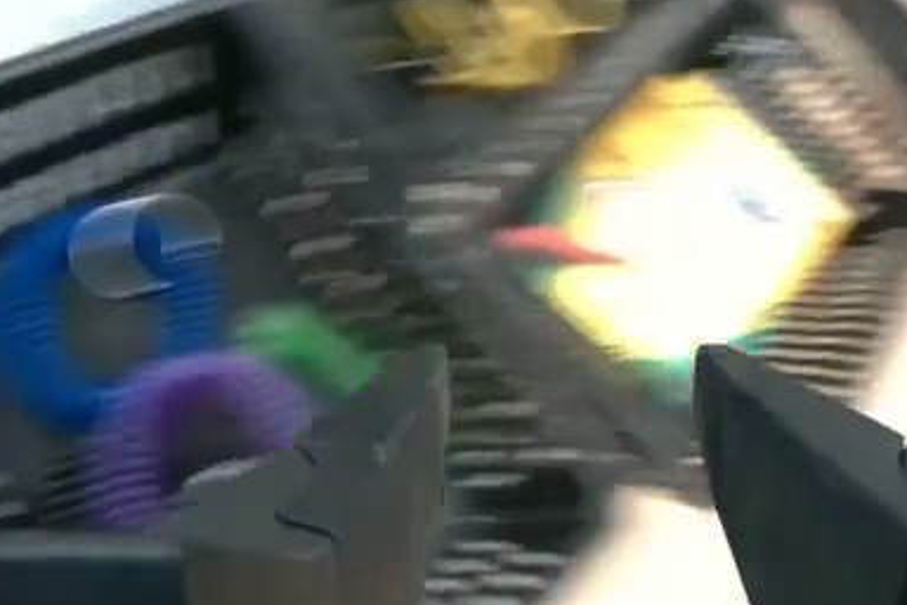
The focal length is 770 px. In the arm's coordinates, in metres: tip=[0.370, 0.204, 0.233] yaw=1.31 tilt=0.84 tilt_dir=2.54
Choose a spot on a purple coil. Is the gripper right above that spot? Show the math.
Purple coil: at (230, 381)
Going straight down, the gripper lands at: (439, 450)
Gap right in the picture ~ -0.046 m
Gap up in the picture ~ 0.017 m
Picture right, in the arm's axes = (cos(yaw), sin(yaw)) = (cos(1.31), sin(1.31)) = (0.258, 0.966)
Picture up, in the arm's axes = (-sin(yaw), cos(yaw)) = (-0.966, 0.258)
Move = gap right * picture right + gap up * picture up = -0.046 * (0.258, 0.966) + 0.017 * (-0.966, 0.258) = (-0.028, -0.040) m
Goal = tip + move = (0.370, 0.204) + (-0.028, -0.040) = (0.342, 0.164) m
Length of the move = sqrt((-0.028)**2 + (-0.040)**2) = 0.049 m
Lined up (within 0.02 m)? 0.049 >= 0.02, so no
